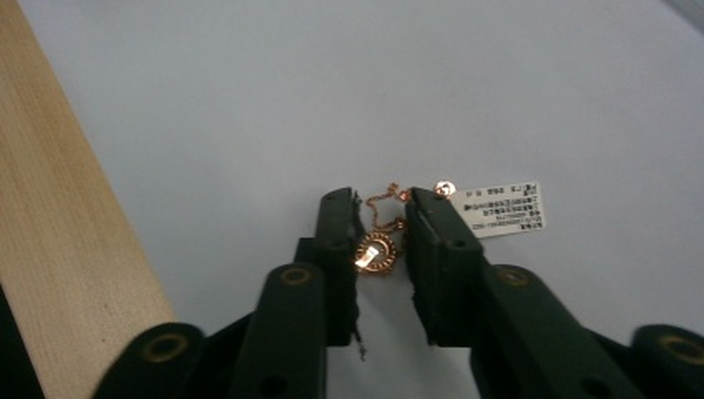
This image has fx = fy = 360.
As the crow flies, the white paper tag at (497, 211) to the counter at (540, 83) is 5.3 cm.
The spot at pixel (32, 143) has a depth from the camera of 14.1 cm.
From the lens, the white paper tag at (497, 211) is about 11.4 cm away.
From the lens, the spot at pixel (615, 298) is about 10.8 cm away.
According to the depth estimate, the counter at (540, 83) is 12.9 cm from the camera.
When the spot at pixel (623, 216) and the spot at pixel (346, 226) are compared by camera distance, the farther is the spot at pixel (623, 216).
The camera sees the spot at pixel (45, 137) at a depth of 14.1 cm.
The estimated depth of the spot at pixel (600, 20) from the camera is 13.6 cm.
